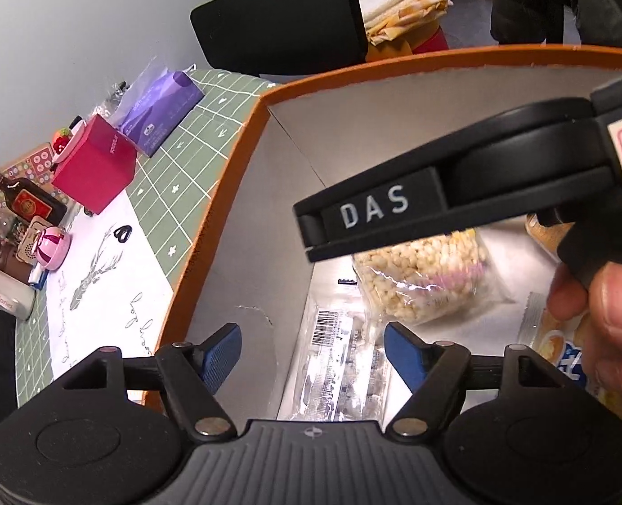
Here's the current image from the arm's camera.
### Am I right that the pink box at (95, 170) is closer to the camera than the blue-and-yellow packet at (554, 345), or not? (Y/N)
N.

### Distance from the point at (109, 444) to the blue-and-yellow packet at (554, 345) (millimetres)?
180

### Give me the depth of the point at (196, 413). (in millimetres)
64

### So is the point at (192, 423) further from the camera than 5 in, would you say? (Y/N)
N.

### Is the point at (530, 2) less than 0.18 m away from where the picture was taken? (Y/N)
N.

